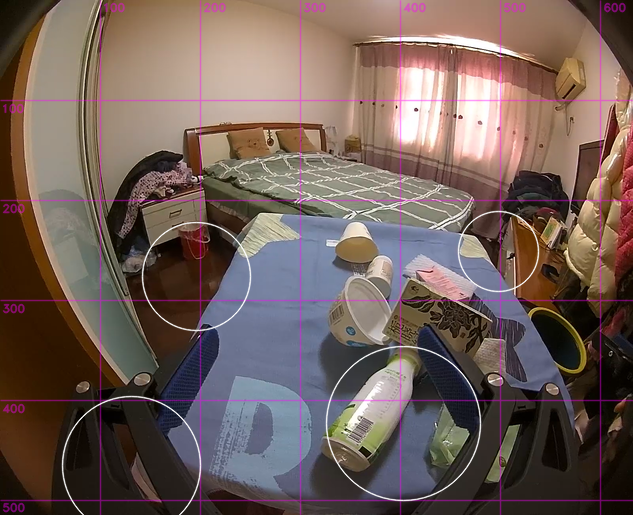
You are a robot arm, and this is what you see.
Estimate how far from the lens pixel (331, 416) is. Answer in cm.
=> 23cm
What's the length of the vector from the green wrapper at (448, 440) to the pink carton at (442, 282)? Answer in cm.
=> 25cm
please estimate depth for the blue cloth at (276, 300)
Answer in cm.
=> 39cm
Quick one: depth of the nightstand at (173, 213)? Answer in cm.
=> 179cm
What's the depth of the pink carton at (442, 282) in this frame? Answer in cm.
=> 36cm
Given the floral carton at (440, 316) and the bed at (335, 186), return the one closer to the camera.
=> the floral carton
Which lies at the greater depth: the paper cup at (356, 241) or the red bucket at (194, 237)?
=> the red bucket
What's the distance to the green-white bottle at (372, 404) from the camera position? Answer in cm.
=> 19cm
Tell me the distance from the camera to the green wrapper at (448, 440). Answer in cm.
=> 17cm
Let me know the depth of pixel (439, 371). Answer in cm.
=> 8cm
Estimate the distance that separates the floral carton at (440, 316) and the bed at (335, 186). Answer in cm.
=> 168cm
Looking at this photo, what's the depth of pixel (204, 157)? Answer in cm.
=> 211cm
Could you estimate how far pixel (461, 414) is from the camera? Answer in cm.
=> 6cm
